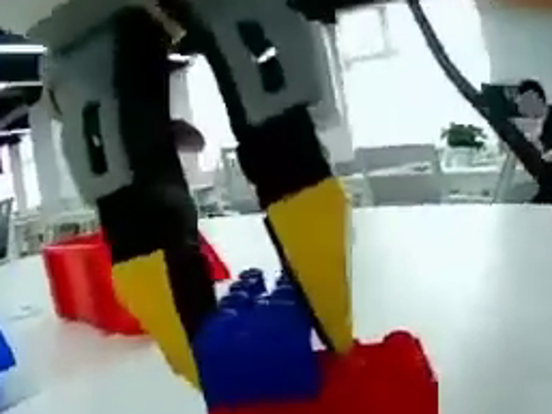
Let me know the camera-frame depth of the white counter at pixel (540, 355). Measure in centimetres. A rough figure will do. around 22 cm
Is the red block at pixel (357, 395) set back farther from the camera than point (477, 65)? nope
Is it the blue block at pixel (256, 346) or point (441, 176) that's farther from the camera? point (441, 176)
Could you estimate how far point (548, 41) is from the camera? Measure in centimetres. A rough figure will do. around 385 cm
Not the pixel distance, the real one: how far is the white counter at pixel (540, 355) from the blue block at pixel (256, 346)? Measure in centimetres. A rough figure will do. around 20 cm
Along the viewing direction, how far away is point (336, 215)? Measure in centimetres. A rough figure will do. around 11 cm
